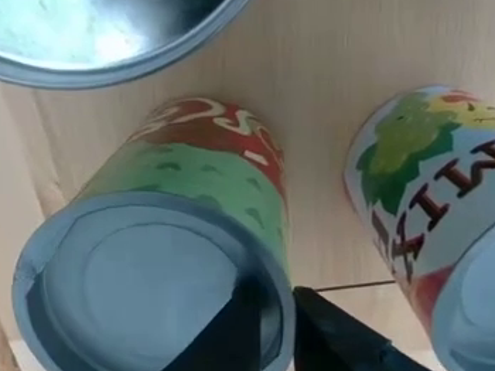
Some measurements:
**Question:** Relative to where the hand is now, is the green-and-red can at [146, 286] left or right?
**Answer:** left

